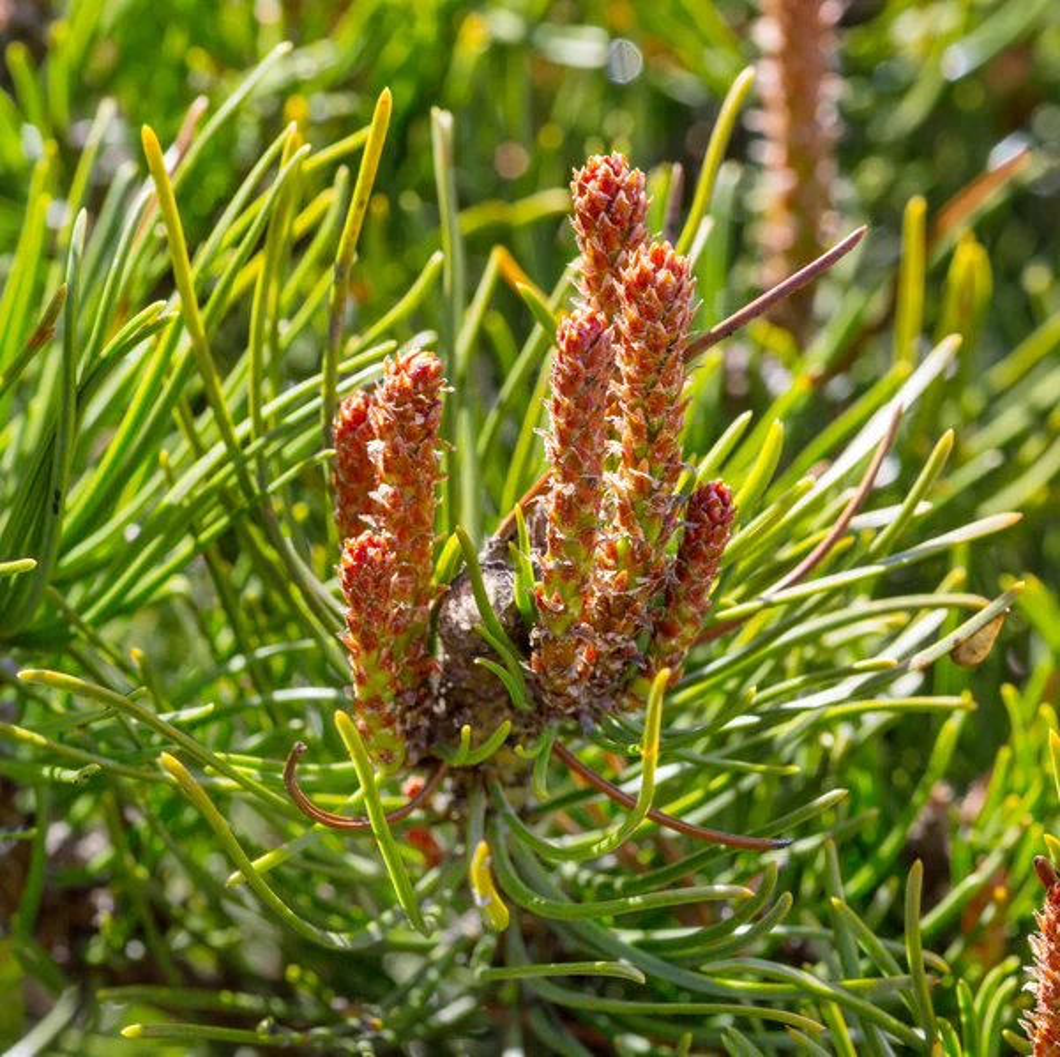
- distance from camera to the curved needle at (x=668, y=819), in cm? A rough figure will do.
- roughly 23 centimeters
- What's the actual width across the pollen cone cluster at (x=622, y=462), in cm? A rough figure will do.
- roughly 2 centimeters
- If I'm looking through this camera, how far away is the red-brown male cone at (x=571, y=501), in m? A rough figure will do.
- roughly 0.22 meters
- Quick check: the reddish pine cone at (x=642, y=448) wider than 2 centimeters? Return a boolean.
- false
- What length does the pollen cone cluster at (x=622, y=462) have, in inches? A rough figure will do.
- roughly 2 inches
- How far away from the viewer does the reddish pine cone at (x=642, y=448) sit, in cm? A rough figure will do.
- roughly 22 centimeters
